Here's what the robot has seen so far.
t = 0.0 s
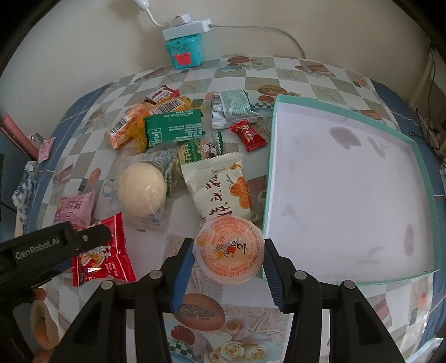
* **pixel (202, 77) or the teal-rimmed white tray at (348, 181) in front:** The teal-rimmed white tray at (348, 181)
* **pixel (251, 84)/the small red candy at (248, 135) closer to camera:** The small red candy at (248, 135)
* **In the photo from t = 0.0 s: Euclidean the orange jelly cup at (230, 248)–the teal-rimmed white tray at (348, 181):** 6.6 inches
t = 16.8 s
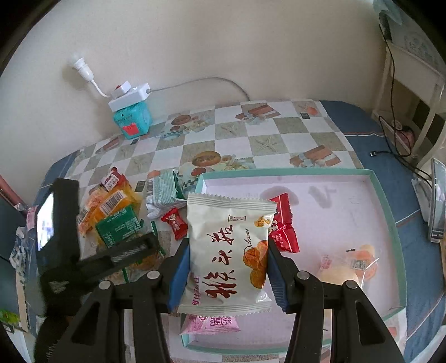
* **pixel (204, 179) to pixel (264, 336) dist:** 8.9 inches
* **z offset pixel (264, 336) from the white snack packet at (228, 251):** 1.6 inches
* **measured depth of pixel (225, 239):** 4.2 inches
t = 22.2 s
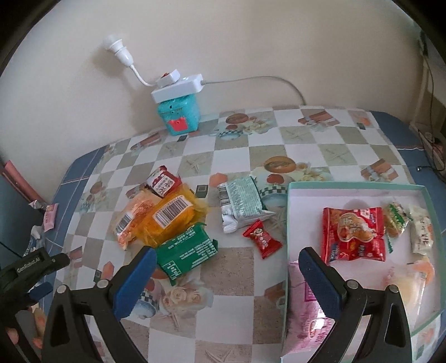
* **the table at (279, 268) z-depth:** 7.2 inches
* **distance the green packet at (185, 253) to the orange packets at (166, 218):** 2.0 inches
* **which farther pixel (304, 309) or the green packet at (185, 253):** The green packet at (185, 253)
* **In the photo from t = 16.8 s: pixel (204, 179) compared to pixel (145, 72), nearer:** Pixel (204, 179)
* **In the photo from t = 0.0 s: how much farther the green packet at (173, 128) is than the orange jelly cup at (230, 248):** 3.2 inches
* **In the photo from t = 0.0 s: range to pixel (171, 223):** 7.0 inches
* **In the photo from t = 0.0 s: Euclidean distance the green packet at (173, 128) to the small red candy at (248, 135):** 3.6 inches
